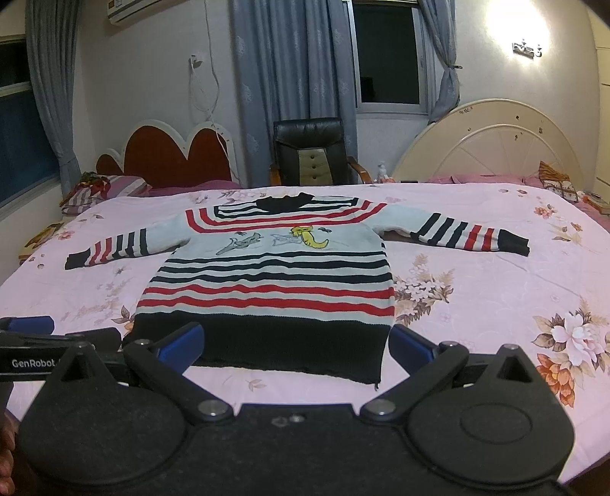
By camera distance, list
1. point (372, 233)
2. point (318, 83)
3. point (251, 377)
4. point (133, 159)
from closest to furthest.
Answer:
1. point (251, 377)
2. point (372, 233)
3. point (318, 83)
4. point (133, 159)

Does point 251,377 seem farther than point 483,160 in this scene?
No

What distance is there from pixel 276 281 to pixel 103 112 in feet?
8.220

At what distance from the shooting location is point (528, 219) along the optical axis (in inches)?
21.98

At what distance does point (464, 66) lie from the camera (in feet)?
4.519

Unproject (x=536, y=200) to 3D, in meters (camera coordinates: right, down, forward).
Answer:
(0.746, -0.185, 0.645)

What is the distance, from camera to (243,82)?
5.240 feet

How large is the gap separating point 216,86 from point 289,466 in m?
2.182

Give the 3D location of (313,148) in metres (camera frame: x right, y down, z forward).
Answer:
(0.090, -0.676, 1.653)

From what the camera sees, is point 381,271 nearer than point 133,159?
Yes

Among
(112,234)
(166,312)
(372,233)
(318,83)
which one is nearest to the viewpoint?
(166,312)

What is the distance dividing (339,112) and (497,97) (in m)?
1.228

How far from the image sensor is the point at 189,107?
1793 millimetres

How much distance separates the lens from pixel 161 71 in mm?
1643

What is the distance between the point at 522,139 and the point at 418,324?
2184mm

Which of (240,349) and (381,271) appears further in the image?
(381,271)

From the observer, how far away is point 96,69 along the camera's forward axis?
1.582 m

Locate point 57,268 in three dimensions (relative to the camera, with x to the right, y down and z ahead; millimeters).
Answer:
(-625, 23, 541)

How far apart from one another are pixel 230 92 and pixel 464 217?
180.0cm

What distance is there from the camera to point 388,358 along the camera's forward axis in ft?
1.031

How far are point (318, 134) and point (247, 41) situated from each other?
2.731ft

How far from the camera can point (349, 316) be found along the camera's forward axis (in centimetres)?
38.3

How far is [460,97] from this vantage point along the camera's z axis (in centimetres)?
150.7
